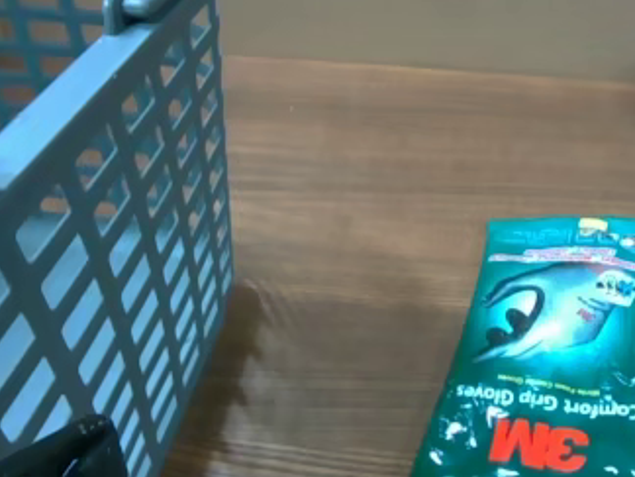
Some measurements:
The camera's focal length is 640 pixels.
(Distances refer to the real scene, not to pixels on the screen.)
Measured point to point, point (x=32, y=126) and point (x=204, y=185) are 16.3 cm apart.
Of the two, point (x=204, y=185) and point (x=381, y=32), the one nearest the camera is point (x=204, y=185).
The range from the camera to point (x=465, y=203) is 57.9 cm.
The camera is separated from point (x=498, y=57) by 74.6 cm.
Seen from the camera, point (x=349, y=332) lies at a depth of 48.1 cm.
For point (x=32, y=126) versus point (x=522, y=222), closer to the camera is point (x=32, y=126).
